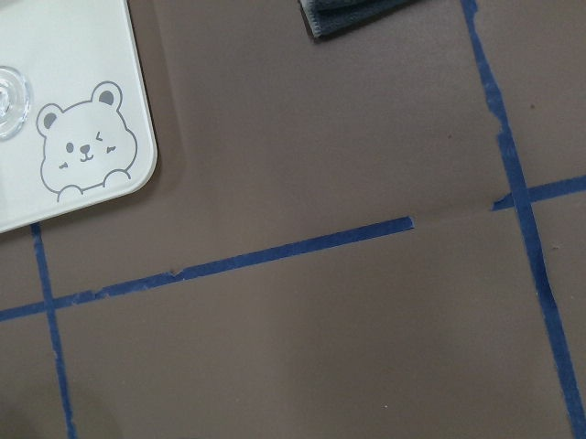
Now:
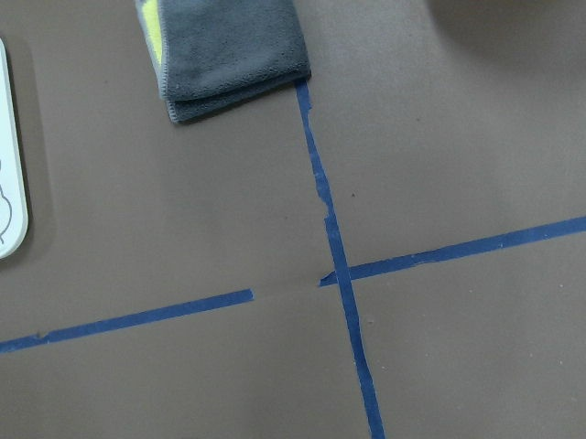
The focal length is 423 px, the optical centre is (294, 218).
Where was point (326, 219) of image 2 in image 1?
[499, 136]
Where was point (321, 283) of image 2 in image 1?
[495, 207]
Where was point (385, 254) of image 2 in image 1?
[574, 172]
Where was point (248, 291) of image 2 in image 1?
[407, 218]
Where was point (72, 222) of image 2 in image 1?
[204, 153]
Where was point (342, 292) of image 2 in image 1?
[521, 216]
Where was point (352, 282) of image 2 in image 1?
[533, 204]
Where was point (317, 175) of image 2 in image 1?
[487, 86]
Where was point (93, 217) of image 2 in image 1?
[227, 146]
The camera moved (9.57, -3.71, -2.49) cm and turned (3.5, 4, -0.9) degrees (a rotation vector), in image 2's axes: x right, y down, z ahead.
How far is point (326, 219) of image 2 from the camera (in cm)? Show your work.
In image 1: (499, 136)
Lens distortion: small
Corrected for the turn = (499, 136) rotated by (-3.5, -4, 0.9) degrees = (463, 167)
Disparity in x = 463 - 326 = 137 px
Pixels from centre = 463 - 294 = 169 px
Depth = (focal length * move right - pixels from centre * move ahead) / disparity = (423 * 9.57 - 169 * (-2.49)) / 137 = (4048.11 - (-420.81)) / 137 = 4468.92 / 137 = 32.6 cm
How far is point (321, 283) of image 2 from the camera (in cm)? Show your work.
In image 1: (495, 207)
Lens distortion: small
Corrected for the turn = (495, 207) rotated by (-3.5, -4, 0.9) degrees = (460, 236)
Disparity in x = 460 - 321 = 139 px
Pixels from centre = 460 - 294 = 166 px
Depth = (focal length * move right - pixels from centre * move ahead) / disparity = (423 * 9.57 - 166 * (-2.49)) / 139 = (4048.11 - (-413.34)) / 139 = 4461.45 / 139 = 32.1 cm
